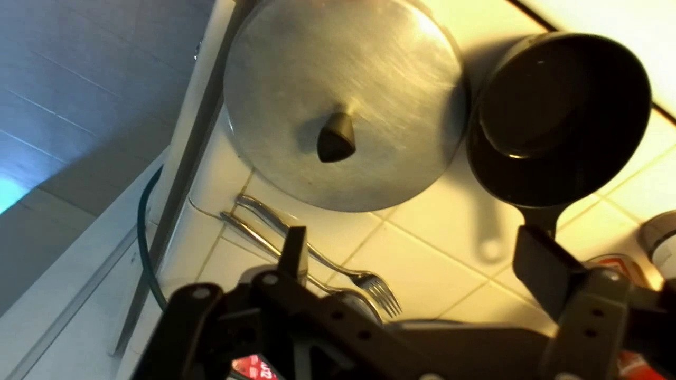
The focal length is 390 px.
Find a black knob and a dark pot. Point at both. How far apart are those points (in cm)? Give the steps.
Black knob: pixel (336, 139), depth ~ 21.1 cm
Dark pot: pixel (565, 122), depth ~ 24.3 cm
Difference in the image plane ~ 14.4 cm
Depth difference = 24.3 - 21.1 = 3.2 cm
Straight-line distance = sqrt(difference in the image plane**2 + depth difference**2) = sqrt(14.4**2 + 3.2**2) = 14.8 cm
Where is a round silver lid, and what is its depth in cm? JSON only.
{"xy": [390, 78], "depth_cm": 22.2}
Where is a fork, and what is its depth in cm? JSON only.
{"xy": [374, 287], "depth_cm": 36.4}
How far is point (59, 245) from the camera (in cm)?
169.1
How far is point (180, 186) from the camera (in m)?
0.414
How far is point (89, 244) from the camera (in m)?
0.797
